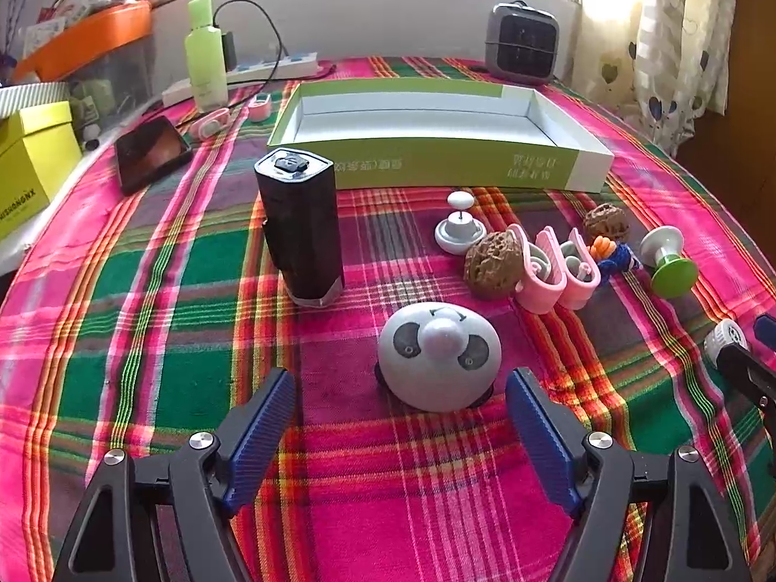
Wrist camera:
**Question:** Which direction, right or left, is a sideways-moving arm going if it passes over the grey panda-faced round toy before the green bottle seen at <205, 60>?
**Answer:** left

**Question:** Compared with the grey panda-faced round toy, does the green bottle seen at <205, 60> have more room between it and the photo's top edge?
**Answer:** no

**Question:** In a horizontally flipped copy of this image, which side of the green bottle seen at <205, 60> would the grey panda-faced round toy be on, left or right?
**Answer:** left

